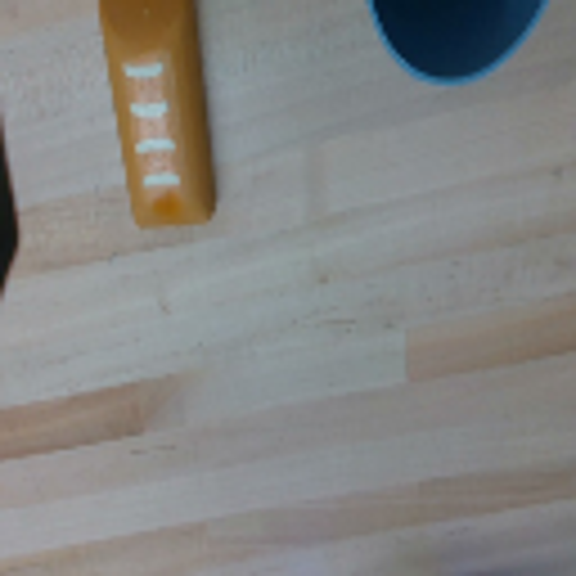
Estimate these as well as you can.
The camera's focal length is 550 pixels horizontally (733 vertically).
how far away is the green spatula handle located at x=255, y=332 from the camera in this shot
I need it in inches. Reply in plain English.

This photo doesn't show any green spatula handle.

Please report the distance between the lens and the point at x=60, y=213. I need it in inches. Reply in plain English.

About 13.7 in from the camera.

Can you see the planks? (Y/N)

Y

Tell which is farther away: the point at x=519, y=551 or the point at x=339, y=110. Reply in plain English.

The point at x=519, y=551 is more distant.

